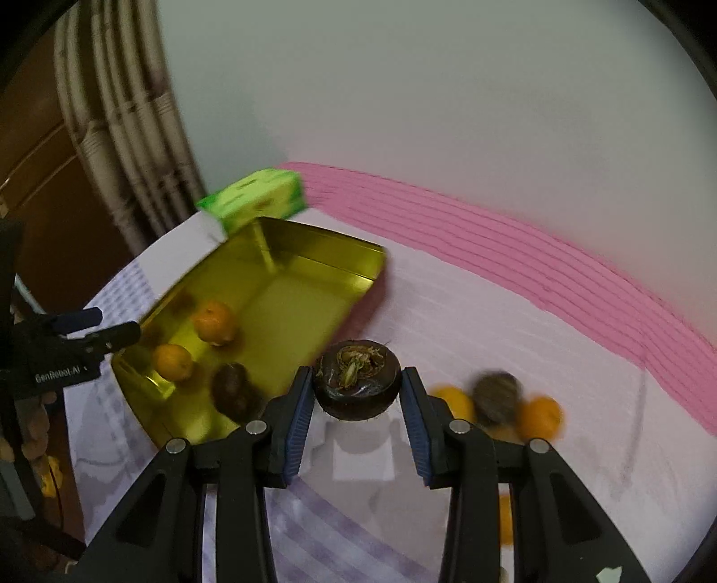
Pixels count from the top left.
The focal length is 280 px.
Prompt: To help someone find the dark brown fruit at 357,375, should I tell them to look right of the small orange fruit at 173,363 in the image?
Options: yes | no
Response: yes

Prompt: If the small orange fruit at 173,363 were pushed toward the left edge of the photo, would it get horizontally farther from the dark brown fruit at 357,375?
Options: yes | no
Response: yes

